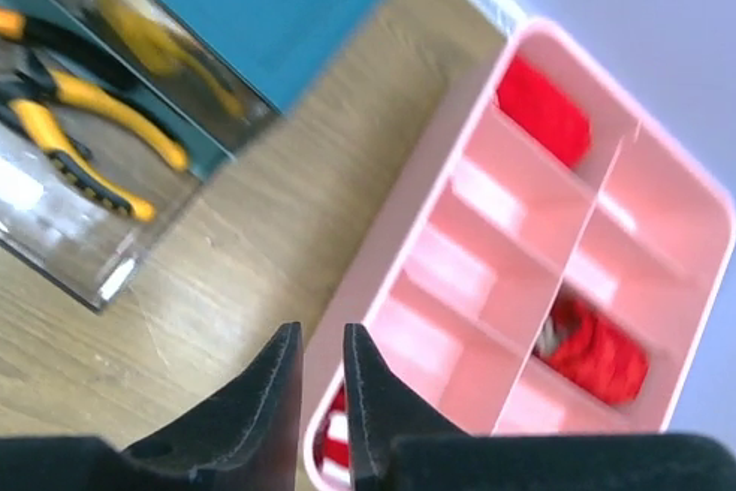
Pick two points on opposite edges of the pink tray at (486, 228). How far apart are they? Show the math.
Physical size ≈ 24.1 cm
Opposite edges: (374, 224), (679, 391)
Size in the image = sqrt((679 - 374)^2 + (391 - 224)^2) = 348 px
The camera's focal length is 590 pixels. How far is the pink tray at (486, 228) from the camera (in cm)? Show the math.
Distance = focal length * physical size / size in the image = 590 * 24.1 / 348 = 40.9 cm
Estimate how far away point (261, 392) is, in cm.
9.9
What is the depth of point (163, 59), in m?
0.248
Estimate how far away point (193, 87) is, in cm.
25.0
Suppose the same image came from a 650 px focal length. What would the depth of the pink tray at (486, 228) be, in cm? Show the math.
Distance = focal length * physical size / size in the image = 650 * 24.1 / 348 = 45.0 cm
